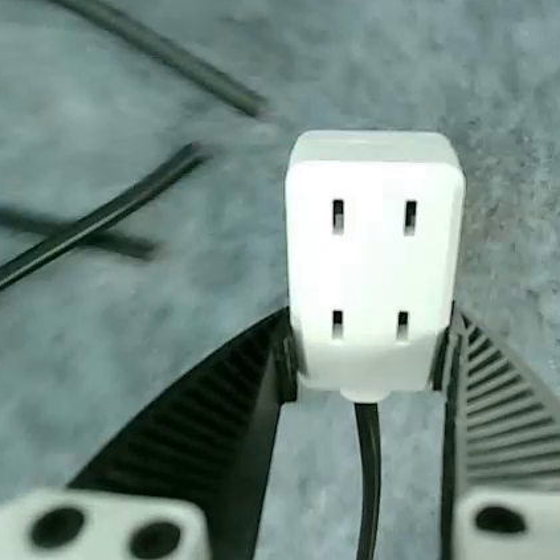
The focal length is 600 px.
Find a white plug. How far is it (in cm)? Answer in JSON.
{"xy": [373, 199], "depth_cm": 10.3}
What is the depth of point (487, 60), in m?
0.137
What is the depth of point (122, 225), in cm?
15.0
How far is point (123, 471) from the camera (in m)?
0.083
